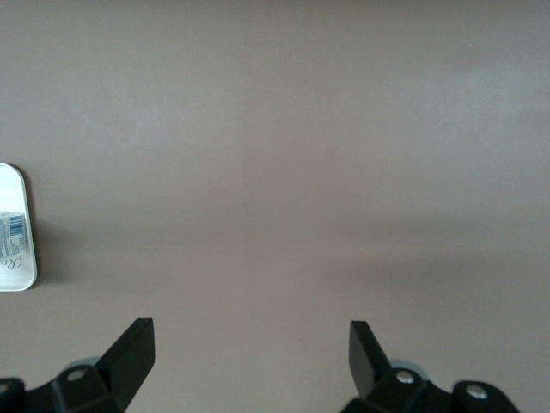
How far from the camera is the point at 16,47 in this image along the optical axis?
1.683 feet

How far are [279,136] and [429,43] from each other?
267 millimetres

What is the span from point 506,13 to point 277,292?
56.1cm

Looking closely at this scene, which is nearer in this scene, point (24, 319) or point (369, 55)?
point (369, 55)

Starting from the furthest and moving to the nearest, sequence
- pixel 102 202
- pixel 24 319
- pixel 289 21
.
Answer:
pixel 24 319
pixel 102 202
pixel 289 21

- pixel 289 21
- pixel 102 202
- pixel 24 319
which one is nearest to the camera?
pixel 289 21

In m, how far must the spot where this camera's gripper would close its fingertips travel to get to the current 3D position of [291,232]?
0.393

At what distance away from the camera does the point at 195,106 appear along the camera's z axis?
0.524m

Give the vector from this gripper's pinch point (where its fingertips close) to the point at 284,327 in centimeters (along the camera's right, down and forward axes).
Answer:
(2.3, 15.0, 42.0)

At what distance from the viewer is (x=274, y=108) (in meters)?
0.522

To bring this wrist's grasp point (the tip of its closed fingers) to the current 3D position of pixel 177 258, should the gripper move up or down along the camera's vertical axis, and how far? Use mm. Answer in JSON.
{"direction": "down", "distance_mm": 27}

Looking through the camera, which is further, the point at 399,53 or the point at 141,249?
the point at 141,249

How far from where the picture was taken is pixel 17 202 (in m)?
0.546

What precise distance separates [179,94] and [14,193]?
1.051ft

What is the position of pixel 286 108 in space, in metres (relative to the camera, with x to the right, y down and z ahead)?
(0.015, -0.155, 0.522)

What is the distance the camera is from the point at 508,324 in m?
0.576

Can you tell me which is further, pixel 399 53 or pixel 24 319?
pixel 24 319

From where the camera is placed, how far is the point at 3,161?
54.3cm

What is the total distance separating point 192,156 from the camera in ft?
1.761

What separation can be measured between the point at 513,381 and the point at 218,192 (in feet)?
2.043

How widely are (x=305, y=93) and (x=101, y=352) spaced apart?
22.67 inches

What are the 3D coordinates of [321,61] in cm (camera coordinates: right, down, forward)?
(6.9, -22.5, 50.9)

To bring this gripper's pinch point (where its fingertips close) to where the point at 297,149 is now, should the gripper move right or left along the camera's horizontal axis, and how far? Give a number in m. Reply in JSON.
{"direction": "right", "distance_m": 0.044}

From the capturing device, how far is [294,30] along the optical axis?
50.3cm

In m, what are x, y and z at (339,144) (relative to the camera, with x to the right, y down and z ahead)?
(0.100, -0.101, 0.530)

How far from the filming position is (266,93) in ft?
1.702

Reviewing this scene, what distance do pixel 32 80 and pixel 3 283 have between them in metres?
0.346
